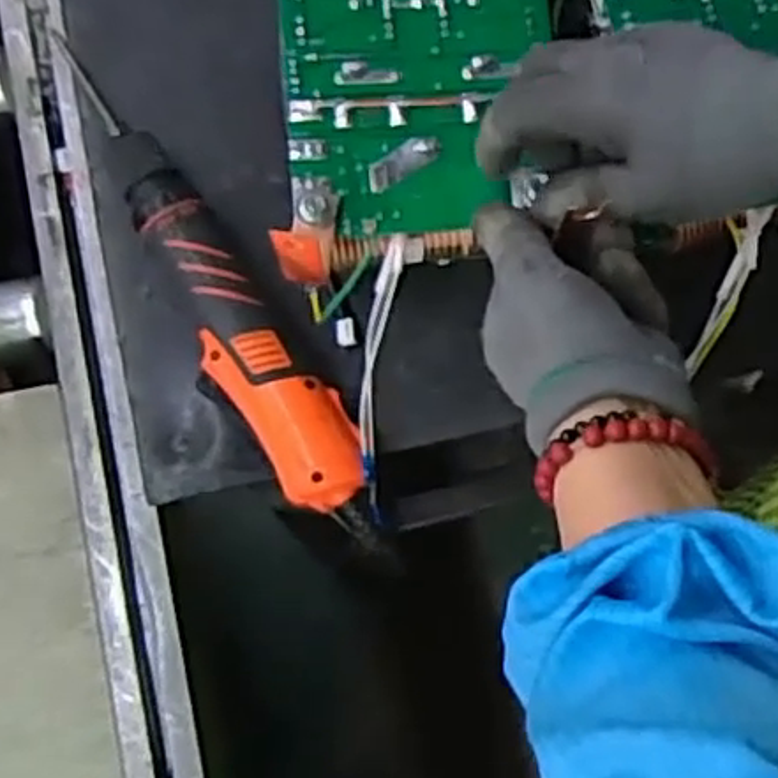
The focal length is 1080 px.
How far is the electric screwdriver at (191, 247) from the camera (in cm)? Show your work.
Edge pixels: (55, 38), (360, 498)
True span parallel to the image plane ~ 30.1 cm
Apparent span = sqrt((360 - 55)**2 + (498 - 38)**2) = 552 px
Distance from the camera = focal length * true span / apparent span = 1080 * 30.1 / 552 = 58.9 cm
